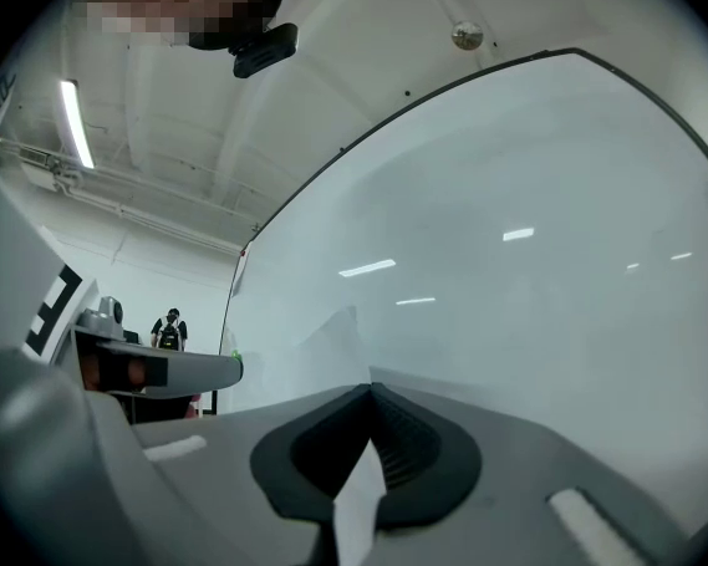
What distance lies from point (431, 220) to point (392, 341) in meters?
0.121

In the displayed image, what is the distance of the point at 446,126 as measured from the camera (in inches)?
7.31

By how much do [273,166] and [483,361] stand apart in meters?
3.040

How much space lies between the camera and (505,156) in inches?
4.95

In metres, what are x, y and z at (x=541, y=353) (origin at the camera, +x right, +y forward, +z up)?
(0.119, 0.082, -0.045)

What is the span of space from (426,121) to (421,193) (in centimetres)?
14.4

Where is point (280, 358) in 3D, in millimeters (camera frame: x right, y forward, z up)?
(-125, 295, -126)

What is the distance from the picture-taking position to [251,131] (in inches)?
71.64

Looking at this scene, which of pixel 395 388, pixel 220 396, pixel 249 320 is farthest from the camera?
pixel 220 396

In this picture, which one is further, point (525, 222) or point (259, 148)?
point (259, 148)

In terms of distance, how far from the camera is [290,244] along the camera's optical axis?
1.277 ft

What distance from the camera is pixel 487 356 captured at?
10.7 centimetres

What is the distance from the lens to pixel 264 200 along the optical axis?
114.17 inches

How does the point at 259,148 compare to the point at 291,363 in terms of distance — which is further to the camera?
the point at 259,148

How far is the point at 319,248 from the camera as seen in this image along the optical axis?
0.299 metres

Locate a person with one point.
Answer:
(169, 329)

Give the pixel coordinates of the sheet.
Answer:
[358,501]

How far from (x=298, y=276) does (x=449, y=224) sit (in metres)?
0.253

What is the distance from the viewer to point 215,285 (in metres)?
2.638
